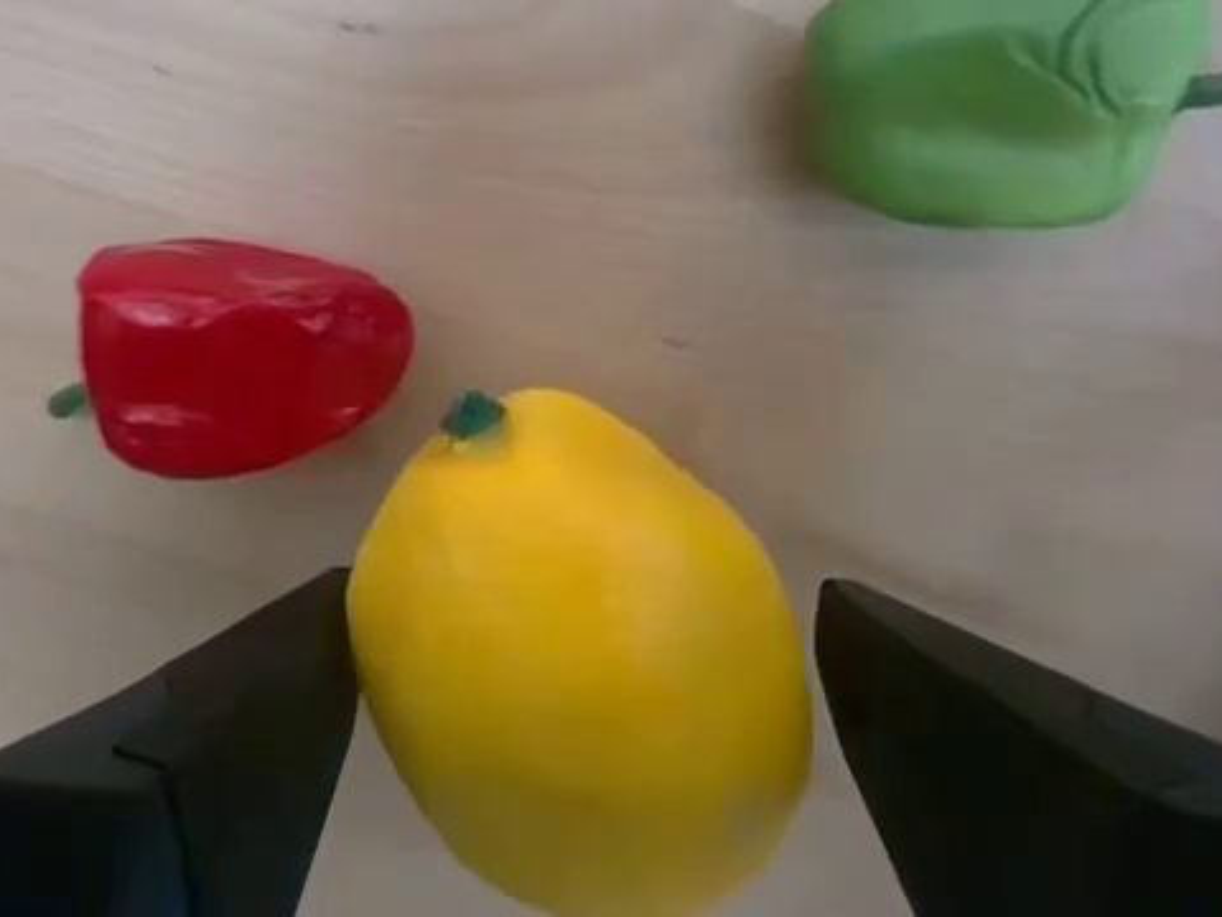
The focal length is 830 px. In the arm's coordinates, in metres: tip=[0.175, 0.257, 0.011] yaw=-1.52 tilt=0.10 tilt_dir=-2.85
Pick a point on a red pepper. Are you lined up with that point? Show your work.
Red pepper: pixel (227, 352)
Spot straight below the gripper: (603, 601)
Offset right in the image ≈ -0.042 m
Offset up in the image ≈ 0.037 m
Image right, in the arm's axes = (cos(yaw), sin(yaw)) = (cos(-1.52), sin(-1.52)) = (0.051, -0.999)
Image up, in the arm's axes = (-sin(yaw), cos(yaw)) = (0.999, 0.051)
Move = offset right · image right + offset up · image up = -0.042 · (0.051, -0.999) + 0.037 · (0.999, 0.051) = (0.035, 0.044) m
New position = tip + move = (0.175, 0.257) + (0.035, 0.044) = (0.210, 0.301) m
Distance to move = √(0.035² + 0.044²) = 0.056 m
Lined up (within 0.02 m)? 0.056 ≥ 0.02, so no
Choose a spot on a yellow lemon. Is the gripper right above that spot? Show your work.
Yellow lemon: pixel (571, 689)
Spot straight below the gripper: (603, 601)
Offset right in the image ≈ -0.007 m
Offset up in the image ≈ 0.013 m, ignoring height (the point only appears below the landing spot because of the viewpoint)
Image right, in the arm's axes = (cos(yaw), sin(yaw)) = (cos(-1.52), sin(-1.52)) = (0.051, -0.999)
Image up, in the arm's axes = (-sin(yaw), cos(yaw)) = (0.999, 0.051)
Move = offset right · image right + offset up · image up = -0.007 · (0.051, -0.999) + 0.013 · (0.999, 0.051) = (0.013, 0.008) m
New position = tip + move = (0.175, 0.257) + (0.013, 0.008) = (0.188, 0.265) m
Distance to move = √(0.013² + 0.008²) = 0.015 m
Lined up (within 0.02 m)? 0.015 < 0.02, so yes
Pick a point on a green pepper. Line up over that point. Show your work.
Green pepper: pixel (1004, 110)
Spot straight below the gripper: (603, 601)
Offset right in the image ≈ 0.035 m
Offset up in the image ≈ 0.061 m
Image right, in the arm's axes = (cos(yaw), sin(yaw)) = (cos(-1.52), sin(-1.52)) = (0.051, -0.999)
Image up, in the arm's axes = (-sin(yaw), cos(yaw)) = (0.999, 0.051)
Move = offset right · image right + offset up · image up = 0.035 · (0.051, -0.999) + 0.061 · (0.999, 0.051) = (0.063, -0.032) m
New position = tip + move = (0.175, 0.257) + (0.063, -0.032) = (0.238, 0.225) m
Distance to move = √(0.063² + (-0.032)²) = 0.071 m
Lined up already (within 0.02 m)? 0.071 ≥ 0.02, so no
